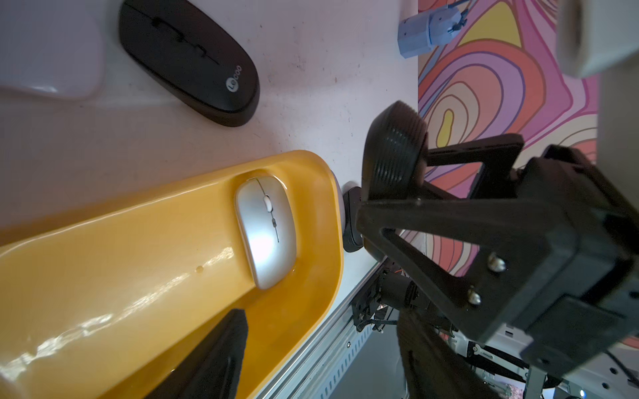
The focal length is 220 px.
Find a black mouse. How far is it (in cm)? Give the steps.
Location: (180, 46)
Edge pixels: (164, 87), (216, 24)
Size in the image = sqrt((216 - 164)**2 + (87 - 24)**2) = 82 px
Real size ~ 5.7 cm
Distance = focal length * real size / size in the image = 220 * 5.7 / 82 = 15.3 cm
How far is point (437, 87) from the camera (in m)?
0.555
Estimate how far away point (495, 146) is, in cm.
14.1
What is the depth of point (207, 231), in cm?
19.5
